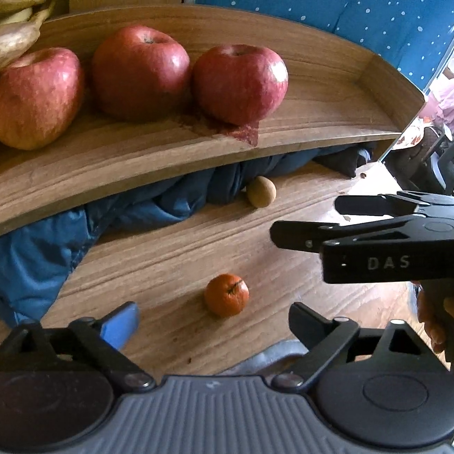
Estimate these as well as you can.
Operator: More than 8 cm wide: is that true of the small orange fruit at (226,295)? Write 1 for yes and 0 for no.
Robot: 0
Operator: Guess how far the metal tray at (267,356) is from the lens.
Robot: 15.9 cm.
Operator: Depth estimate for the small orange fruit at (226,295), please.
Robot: 16.6 cm.
